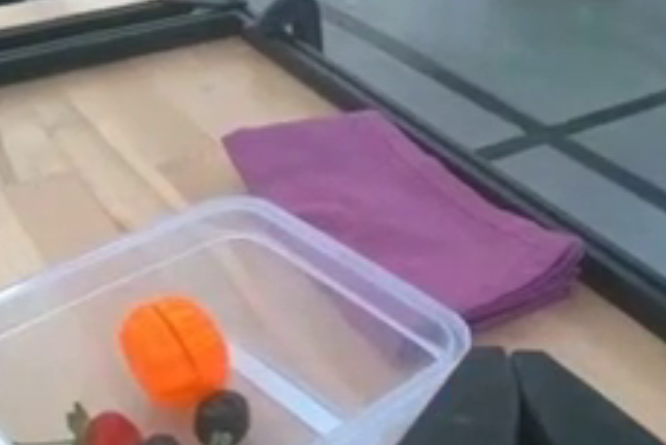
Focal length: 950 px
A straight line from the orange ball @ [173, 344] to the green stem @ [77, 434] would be 0.054 m long.
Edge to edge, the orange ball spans 0.042 m.
